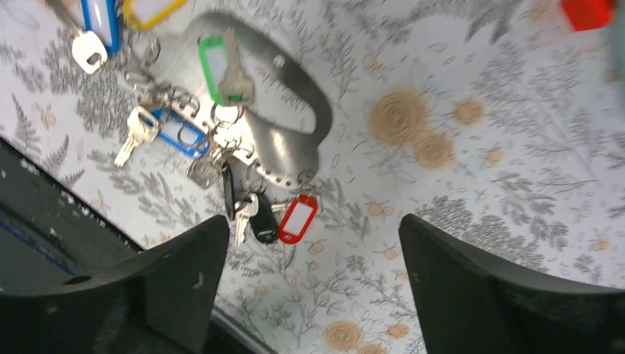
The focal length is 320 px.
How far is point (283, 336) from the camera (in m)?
0.319
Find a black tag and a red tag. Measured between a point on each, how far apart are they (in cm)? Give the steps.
Black tag: at (263, 225), depth: about 27.1 cm
Red tag: at (300, 214), depth: about 26.9 cm
Difference in the image plane: about 3.3 cm
Depth difference = 27.1 - 26.9 = 0.2 cm
Straight-line distance = sqrt(difference in the image plane^2 + depth difference^2) = sqrt(3.3^2 + 0.2^2) = 3.3 cm
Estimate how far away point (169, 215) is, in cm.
26.9
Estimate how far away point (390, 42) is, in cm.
22.7
